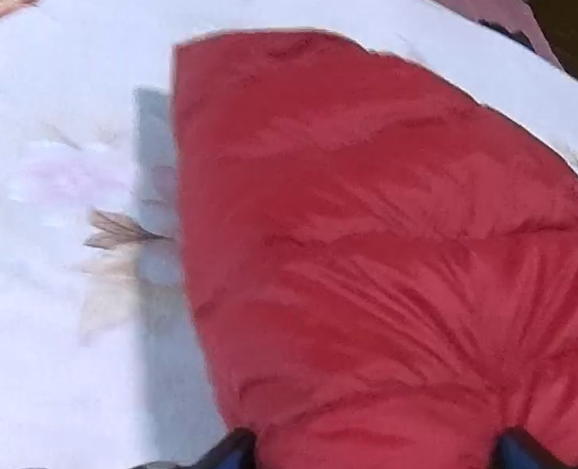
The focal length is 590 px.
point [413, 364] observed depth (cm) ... 12.3
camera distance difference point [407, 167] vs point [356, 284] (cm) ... 2.6
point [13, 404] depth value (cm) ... 14.8
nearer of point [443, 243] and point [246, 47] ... point [443, 243]
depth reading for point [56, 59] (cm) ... 25.3
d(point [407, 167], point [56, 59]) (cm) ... 18.2
